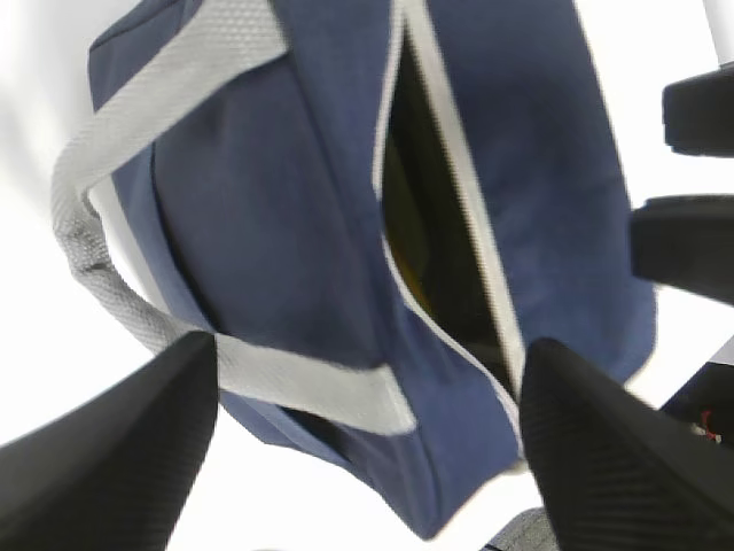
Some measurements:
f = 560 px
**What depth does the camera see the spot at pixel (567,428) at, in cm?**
Approx. 10.0 cm

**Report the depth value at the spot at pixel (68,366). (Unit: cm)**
Approx. 29.1 cm

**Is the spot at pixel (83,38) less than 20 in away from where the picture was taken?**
Yes

